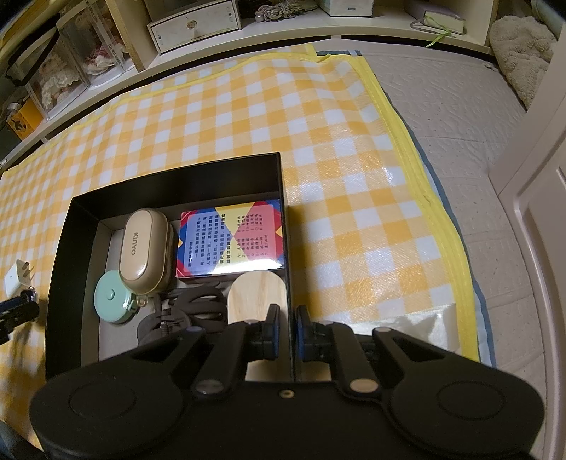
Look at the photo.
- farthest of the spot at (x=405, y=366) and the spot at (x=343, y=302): spot at (x=343, y=302)
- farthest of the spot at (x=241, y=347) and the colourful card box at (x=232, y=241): colourful card box at (x=232, y=241)
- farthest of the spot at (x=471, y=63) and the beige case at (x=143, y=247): spot at (x=471, y=63)
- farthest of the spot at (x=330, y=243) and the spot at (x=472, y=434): spot at (x=330, y=243)
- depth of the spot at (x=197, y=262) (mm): 196
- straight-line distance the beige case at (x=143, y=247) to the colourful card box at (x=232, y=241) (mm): 73
